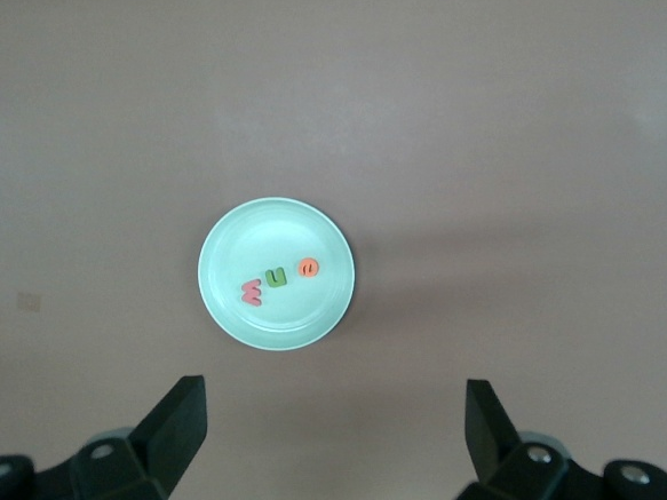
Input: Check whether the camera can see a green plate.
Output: Yes.
